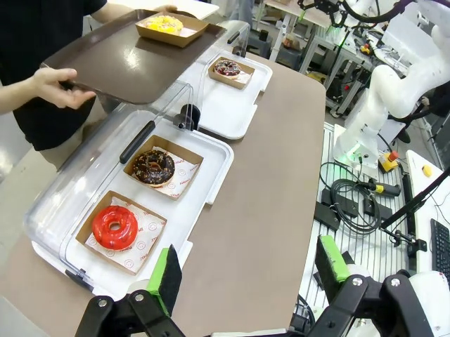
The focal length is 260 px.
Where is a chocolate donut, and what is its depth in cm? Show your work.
Pixel: (153, 168)
Opposite edges: (136, 158), (172, 176)
Size in the image = √((172 − 136)² + (176 − 158)²) = 40 px
Real size ≈ 9.3 cm
Depth = focal length × real size / size in the image = 260 × 9.3 / 40 = 60.5 cm
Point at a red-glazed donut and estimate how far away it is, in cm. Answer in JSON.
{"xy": [119, 239], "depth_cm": 44.1}
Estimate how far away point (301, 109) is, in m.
0.862
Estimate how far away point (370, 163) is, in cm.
95.9
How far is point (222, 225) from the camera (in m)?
0.547
